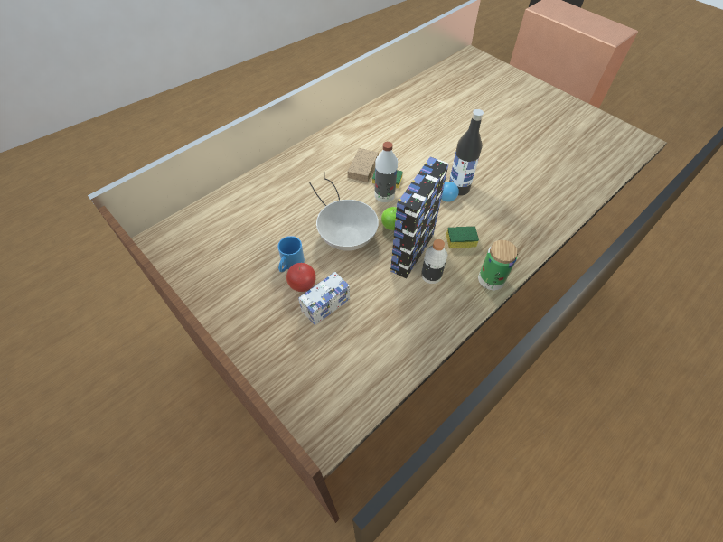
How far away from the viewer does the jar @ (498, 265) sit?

3.9 ft

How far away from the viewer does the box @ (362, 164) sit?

5.0 ft

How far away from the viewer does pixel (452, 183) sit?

4.7 ft

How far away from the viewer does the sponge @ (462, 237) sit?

4.4 ft

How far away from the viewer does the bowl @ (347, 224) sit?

4.6 ft

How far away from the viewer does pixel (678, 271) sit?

7.6 ft

